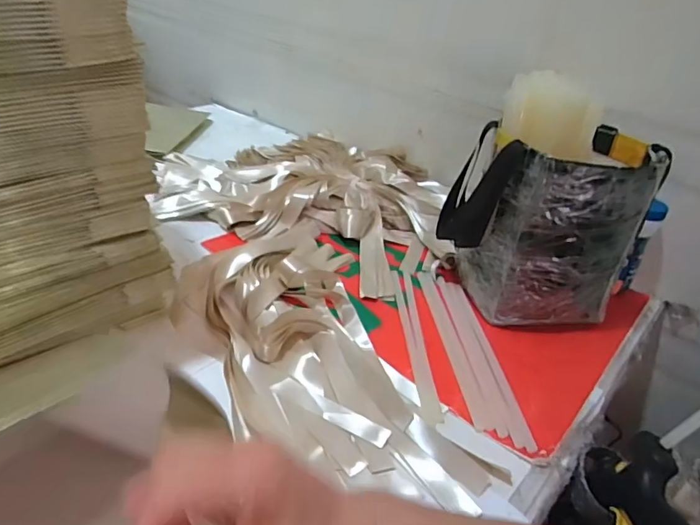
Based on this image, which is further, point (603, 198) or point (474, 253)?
point (474, 253)

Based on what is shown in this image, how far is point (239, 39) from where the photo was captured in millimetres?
1325

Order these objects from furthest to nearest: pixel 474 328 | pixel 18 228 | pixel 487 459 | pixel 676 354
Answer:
pixel 676 354
pixel 474 328
pixel 487 459
pixel 18 228

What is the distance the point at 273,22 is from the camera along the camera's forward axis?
4.083ft

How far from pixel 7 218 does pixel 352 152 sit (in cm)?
76.5

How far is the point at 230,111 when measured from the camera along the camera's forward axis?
132.7 centimetres

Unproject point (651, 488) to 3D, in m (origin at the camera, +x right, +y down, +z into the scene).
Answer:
(0.297, 0.223, 0.479)

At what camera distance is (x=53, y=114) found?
434 mm

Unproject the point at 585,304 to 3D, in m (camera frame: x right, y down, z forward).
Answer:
(0.323, 0.059, 0.678)

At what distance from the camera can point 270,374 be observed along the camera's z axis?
0.567 meters

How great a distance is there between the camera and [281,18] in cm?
123.0

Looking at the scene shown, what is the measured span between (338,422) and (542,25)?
0.717 meters

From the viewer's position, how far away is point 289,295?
0.676 metres

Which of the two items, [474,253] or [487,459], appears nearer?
[487,459]

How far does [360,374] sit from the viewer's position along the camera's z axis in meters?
0.571

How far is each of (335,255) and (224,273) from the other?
0.632ft

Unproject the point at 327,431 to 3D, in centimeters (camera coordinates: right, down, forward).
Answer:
(-2.4, 18.1, 50.8)

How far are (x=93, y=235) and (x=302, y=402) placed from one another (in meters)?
0.290

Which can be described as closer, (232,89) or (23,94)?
(23,94)

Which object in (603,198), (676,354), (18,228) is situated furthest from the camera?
(676,354)

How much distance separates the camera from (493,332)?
26.57 inches

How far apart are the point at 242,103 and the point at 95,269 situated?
929 mm

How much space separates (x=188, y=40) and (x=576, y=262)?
1304mm
